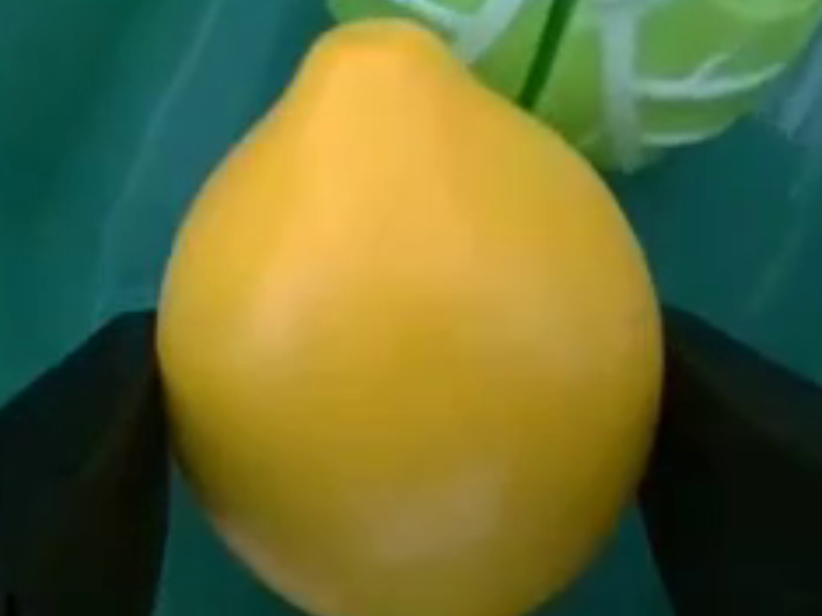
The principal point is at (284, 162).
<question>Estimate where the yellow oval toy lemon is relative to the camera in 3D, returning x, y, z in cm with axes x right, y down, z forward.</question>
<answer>(0.9, 1.5, 8.1)</answer>
